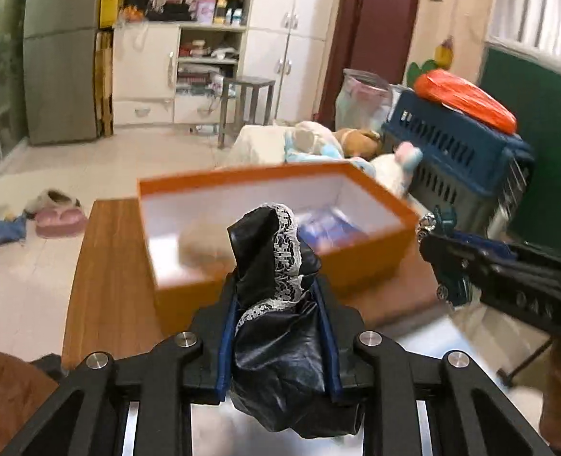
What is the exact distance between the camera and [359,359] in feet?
0.249

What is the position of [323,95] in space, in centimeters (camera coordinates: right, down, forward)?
(30.9, -93.9, 194.5)

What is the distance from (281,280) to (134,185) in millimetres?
1406

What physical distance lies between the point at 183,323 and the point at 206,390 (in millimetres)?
129

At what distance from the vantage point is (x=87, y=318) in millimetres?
189

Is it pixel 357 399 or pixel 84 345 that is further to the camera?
pixel 84 345

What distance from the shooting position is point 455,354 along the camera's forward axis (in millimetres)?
69

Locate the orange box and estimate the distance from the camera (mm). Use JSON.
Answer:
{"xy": [364, 260], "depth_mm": 246}

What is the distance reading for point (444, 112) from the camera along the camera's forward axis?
648mm

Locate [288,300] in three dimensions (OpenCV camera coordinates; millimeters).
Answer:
(3, 27, 109)

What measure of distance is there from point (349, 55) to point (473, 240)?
1.975m

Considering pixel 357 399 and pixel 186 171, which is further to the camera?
pixel 186 171

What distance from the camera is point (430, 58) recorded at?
1.015 meters

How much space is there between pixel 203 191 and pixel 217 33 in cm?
190.8

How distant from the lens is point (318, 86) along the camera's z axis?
6.528 ft

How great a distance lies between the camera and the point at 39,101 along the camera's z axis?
1302mm

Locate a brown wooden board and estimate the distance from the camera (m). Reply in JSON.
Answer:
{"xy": [103, 284], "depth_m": 0.219}

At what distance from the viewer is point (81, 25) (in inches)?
45.04

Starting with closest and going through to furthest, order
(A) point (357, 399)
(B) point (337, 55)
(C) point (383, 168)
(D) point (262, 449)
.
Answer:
1. (A) point (357, 399)
2. (D) point (262, 449)
3. (C) point (383, 168)
4. (B) point (337, 55)
